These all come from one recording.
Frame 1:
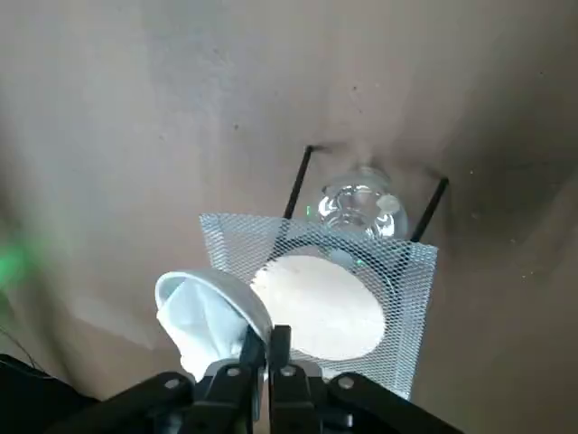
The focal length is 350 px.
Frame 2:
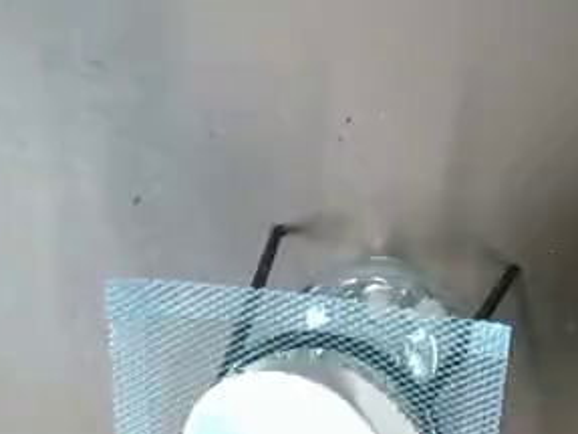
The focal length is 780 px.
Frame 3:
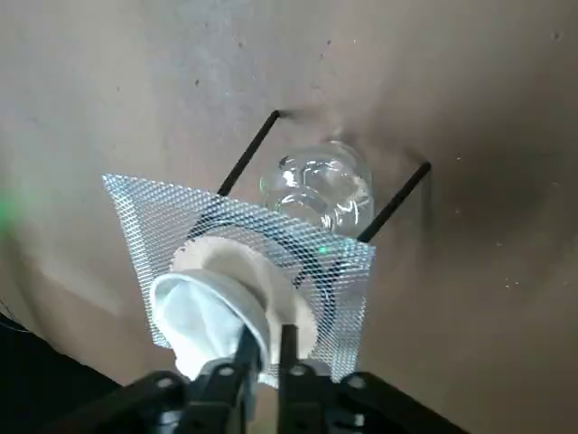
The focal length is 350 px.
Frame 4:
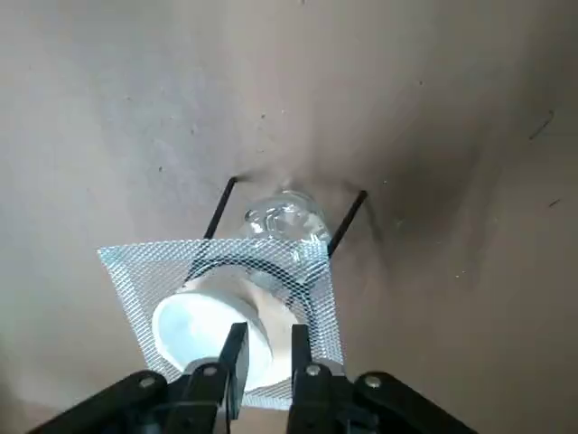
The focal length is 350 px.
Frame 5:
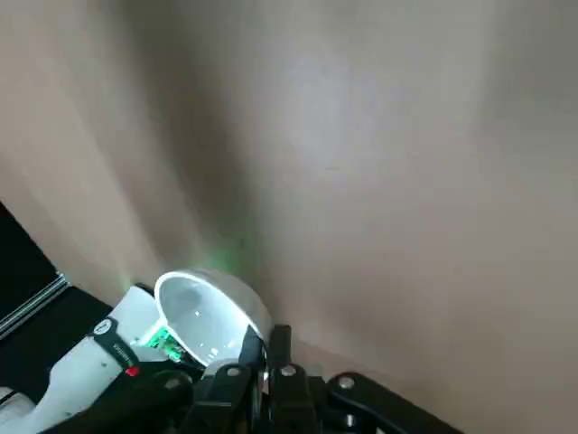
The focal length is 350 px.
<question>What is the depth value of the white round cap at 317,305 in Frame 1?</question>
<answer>20.1 centimetres</answer>
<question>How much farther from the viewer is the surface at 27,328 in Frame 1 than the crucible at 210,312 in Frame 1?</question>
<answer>57.2 centimetres</answer>
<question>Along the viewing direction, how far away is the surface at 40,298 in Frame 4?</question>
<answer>43.1 centimetres</answer>
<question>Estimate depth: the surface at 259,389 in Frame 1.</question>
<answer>12.1 centimetres</answer>
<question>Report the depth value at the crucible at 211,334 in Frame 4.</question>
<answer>16.6 centimetres</answer>
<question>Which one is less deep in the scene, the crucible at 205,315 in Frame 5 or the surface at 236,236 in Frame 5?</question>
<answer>the crucible at 205,315 in Frame 5</answer>
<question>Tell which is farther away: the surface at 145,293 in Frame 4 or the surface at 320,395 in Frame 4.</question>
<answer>the surface at 145,293 in Frame 4</answer>
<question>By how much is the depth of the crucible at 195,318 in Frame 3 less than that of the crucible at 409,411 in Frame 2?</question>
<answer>7.6 centimetres</answer>
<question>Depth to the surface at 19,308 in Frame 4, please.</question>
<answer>45.0 centimetres</answer>
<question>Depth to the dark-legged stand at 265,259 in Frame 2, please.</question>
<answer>34.1 centimetres</answer>
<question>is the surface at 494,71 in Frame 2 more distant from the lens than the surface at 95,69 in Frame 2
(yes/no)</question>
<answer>no</answer>
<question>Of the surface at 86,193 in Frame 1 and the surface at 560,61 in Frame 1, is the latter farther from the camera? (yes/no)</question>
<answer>no</answer>
